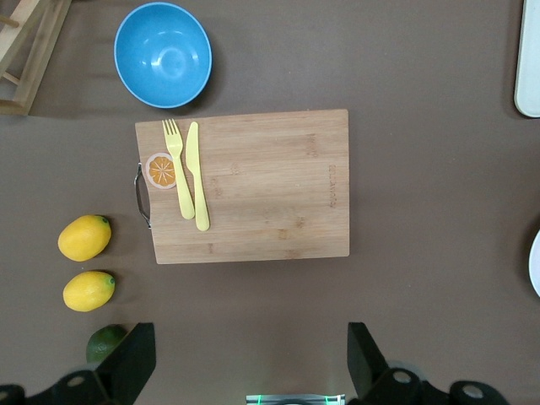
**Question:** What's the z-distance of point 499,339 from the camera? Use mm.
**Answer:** 585 mm, roughly.

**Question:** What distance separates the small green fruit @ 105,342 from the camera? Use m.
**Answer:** Maybe 0.556 m.

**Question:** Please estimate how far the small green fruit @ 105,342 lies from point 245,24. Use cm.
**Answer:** I get 56.5 cm.

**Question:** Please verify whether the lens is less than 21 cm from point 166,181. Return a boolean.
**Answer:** False

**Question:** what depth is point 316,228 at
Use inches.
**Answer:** Roughly 21.0 in.

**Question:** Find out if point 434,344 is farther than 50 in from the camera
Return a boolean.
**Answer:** False

